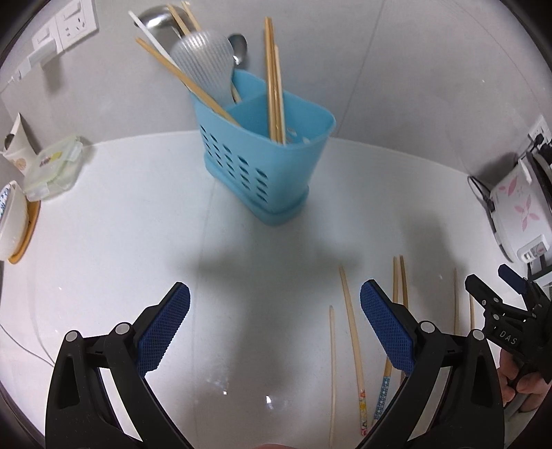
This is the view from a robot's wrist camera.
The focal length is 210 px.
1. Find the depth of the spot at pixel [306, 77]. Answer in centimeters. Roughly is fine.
The estimated depth of the spot at pixel [306, 77] from the camera is 25 centimeters.
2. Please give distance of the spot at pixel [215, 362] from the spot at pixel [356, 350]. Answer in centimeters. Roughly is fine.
The spot at pixel [215, 362] and the spot at pixel [356, 350] sit about 16 centimeters from each other.
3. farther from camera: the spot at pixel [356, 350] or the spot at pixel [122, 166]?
Between the spot at pixel [356, 350] and the spot at pixel [122, 166], the object deeper in the scene is the spot at pixel [122, 166].
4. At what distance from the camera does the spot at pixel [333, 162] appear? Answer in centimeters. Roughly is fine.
The spot at pixel [333, 162] sits 33 centimeters from the camera.
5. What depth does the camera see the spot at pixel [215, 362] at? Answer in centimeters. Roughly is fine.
Measured from the camera, the spot at pixel [215, 362] is 19 centimeters away.
